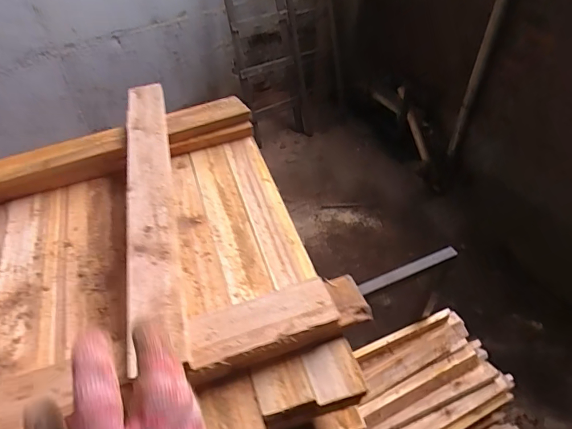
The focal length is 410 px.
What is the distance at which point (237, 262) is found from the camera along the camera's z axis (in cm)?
49.9

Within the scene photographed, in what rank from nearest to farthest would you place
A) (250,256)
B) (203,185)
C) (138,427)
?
(138,427), (250,256), (203,185)

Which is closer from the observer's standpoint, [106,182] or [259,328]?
[259,328]

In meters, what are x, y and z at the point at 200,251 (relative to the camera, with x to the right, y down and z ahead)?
(-0.108, 0.046, 0.509)

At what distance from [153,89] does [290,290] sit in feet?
1.418

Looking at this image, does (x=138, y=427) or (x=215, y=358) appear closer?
(x=138, y=427)

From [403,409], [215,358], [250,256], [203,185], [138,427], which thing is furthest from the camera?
[403,409]

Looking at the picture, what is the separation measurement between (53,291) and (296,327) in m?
0.295

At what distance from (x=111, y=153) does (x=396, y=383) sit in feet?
3.542

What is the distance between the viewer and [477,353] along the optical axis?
1377 millimetres

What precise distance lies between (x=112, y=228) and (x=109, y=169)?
4.40 inches

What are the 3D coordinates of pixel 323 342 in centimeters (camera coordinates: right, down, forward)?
(3.8, 13.3, 43.0)

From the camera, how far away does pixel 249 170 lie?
0.608 metres

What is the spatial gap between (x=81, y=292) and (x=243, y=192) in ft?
0.806

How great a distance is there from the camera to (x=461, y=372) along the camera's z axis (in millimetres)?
1334

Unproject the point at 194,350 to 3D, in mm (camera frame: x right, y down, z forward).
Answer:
(-86, 127, 380)

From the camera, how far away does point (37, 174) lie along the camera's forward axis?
578 millimetres

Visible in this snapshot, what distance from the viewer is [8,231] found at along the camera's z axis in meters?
0.539

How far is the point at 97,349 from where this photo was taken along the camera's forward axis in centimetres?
24.0

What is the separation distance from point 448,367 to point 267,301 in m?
1.125

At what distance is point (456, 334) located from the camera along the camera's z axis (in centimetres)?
139.6

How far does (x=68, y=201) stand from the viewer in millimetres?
575

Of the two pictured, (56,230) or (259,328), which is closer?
(259,328)
